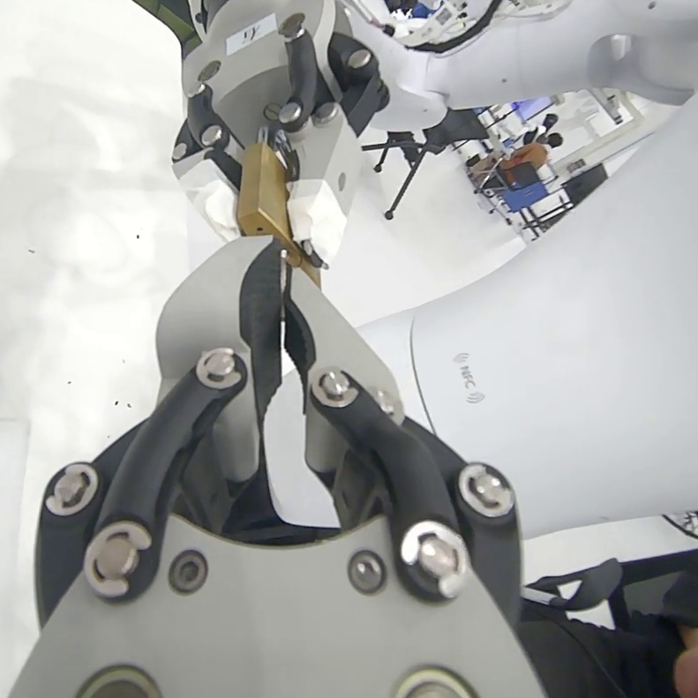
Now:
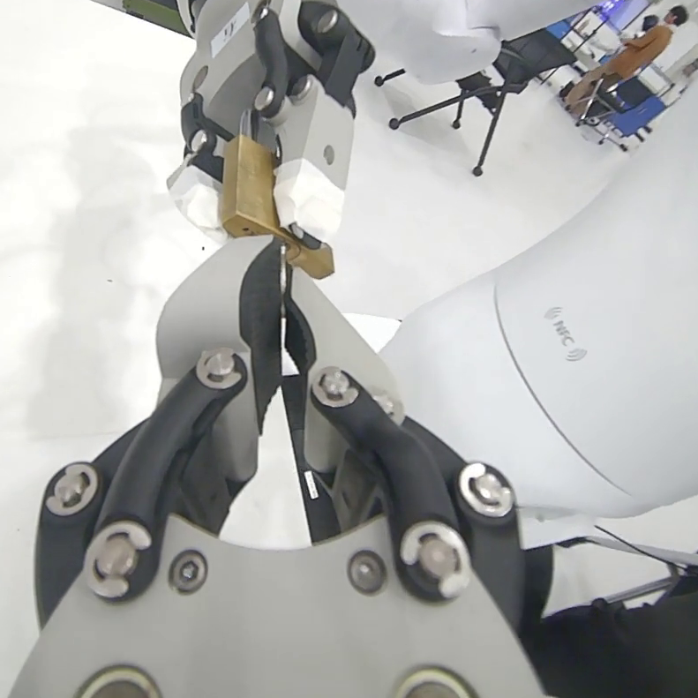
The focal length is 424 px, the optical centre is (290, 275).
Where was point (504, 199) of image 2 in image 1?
[408, 245]
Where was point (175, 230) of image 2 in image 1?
[112, 212]
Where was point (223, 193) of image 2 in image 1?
[240, 193]
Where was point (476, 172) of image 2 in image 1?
[388, 215]
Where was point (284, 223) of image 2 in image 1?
[297, 237]
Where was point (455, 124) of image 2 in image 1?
[377, 168]
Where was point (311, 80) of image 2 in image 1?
[337, 108]
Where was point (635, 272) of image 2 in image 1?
[534, 333]
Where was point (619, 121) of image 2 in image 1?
[509, 197]
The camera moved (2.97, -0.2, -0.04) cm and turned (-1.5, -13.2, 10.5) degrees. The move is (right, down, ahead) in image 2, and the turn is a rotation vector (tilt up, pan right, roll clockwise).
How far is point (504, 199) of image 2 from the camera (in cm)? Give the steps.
In image 1: (408, 245)
Lens distortion: small
Without the rotation = (408, 245) rotated by (1.5, 13.2, -10.5) degrees = (513, 198)
Shift in x = 513 - 504 = 9 px, too small to triangulate
Depth ~ 259.9 cm
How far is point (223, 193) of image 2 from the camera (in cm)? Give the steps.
In image 1: (240, 193)
Lens distortion: small
Without the rotation = (240, 193) rotated by (1.5, 13.2, -10.5) degrees = (322, 183)
Shift in x = 322 - 223 = 99 px
Pixels from centre = 322 - 290 = 32 px
Depth = (focal length * move right - pixels from centre * move ahead) / shift = (424 * 2.97 - 32 * (-0.04)) / 99 = (1259.28 - (-1.28)) / 99 = 1260.56 / 99 = 12.7 cm
